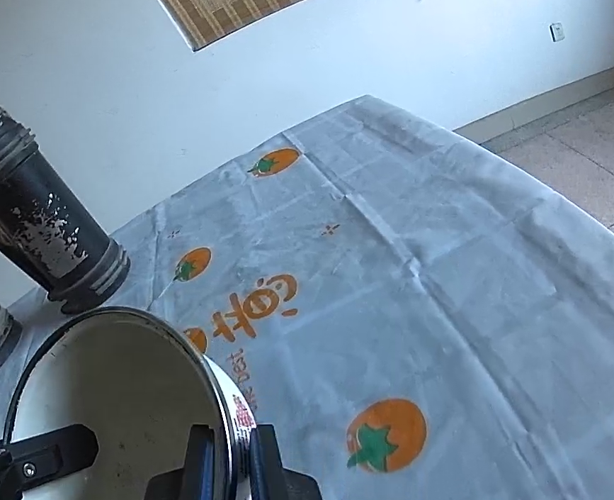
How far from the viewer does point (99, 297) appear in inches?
21.58

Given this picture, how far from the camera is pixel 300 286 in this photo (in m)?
0.407

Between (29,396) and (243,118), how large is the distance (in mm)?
1762

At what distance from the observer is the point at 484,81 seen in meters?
1.935

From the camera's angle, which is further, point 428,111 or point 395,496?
point 428,111

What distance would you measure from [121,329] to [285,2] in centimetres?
180.7

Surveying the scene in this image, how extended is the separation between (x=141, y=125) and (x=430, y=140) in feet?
4.823

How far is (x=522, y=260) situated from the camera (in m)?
0.328

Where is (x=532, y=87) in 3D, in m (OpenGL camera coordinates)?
(1.226, 0.899, -1.996)

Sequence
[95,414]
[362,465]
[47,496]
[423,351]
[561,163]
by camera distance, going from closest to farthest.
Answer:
1. [47,496]
2. [95,414]
3. [362,465]
4. [423,351]
5. [561,163]

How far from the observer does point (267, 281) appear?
17.26 inches

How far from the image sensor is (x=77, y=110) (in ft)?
5.139

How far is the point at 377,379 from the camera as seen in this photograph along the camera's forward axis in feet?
0.974

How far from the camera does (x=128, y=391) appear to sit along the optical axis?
0.488ft

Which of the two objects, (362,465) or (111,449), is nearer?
(111,449)

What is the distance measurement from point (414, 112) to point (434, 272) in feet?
5.797

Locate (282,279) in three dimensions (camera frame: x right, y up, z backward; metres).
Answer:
(-0.024, -0.029, -0.428)

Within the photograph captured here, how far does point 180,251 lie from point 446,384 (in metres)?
0.410

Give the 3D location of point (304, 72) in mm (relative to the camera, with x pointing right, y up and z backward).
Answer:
(14, 754, -1748)

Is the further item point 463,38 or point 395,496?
point 463,38

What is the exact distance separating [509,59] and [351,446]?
223.2 centimetres

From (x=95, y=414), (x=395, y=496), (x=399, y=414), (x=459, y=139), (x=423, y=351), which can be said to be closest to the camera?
(x=95, y=414)

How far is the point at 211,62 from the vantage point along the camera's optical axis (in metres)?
1.639
